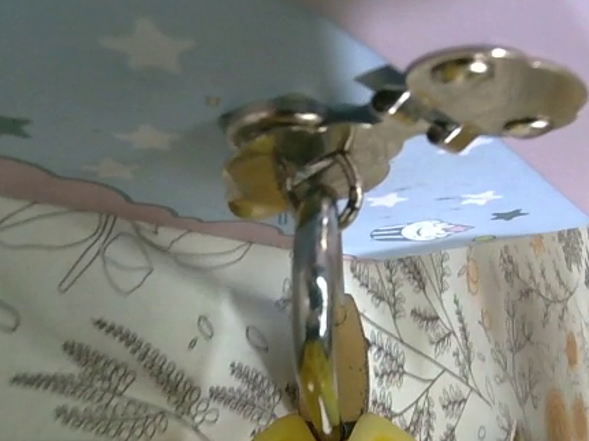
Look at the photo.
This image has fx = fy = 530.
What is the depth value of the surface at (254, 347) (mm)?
Looks like 106 millimetres.

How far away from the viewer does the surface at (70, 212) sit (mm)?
The camera is 83 millimetres from the surface at (70, 212).

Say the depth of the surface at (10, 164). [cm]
Around 6.9 centimetres.

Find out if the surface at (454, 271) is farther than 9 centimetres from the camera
Yes

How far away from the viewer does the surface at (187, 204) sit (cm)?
About 8.7 centimetres.

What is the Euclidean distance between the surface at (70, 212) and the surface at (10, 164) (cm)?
Close to 1.6 centimetres.

